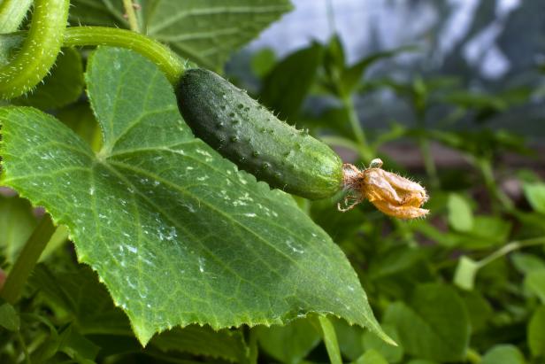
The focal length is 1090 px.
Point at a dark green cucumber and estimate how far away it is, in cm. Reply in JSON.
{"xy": [257, 137], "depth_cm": 43.4}
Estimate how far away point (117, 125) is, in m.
0.490
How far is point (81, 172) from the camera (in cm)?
43.8
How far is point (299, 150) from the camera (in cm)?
43.7
